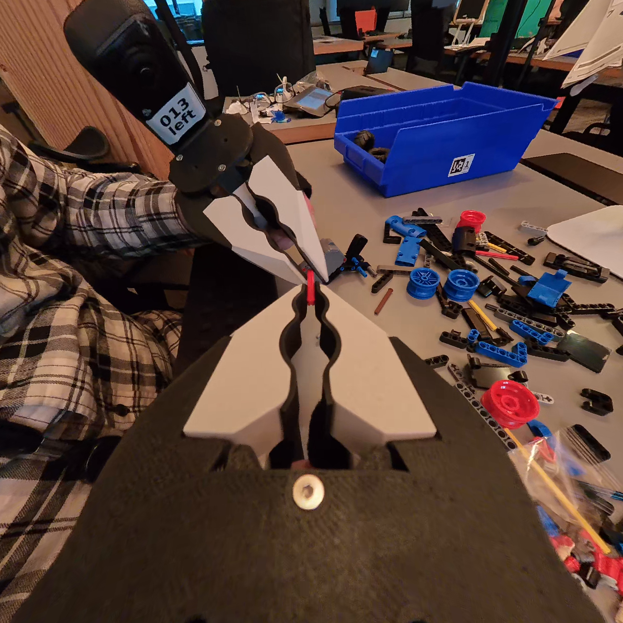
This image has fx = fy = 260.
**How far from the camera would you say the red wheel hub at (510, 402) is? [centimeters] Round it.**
Its depth is about 20 cm.

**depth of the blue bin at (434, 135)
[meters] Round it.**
Approximately 0.38 m.

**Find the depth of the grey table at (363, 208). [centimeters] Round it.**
It's about 42 cm away.

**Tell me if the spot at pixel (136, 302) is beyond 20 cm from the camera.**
Yes

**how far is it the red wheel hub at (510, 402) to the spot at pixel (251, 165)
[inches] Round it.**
It comes to 10 in.

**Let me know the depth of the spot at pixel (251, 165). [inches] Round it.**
I'd estimate 8 in.

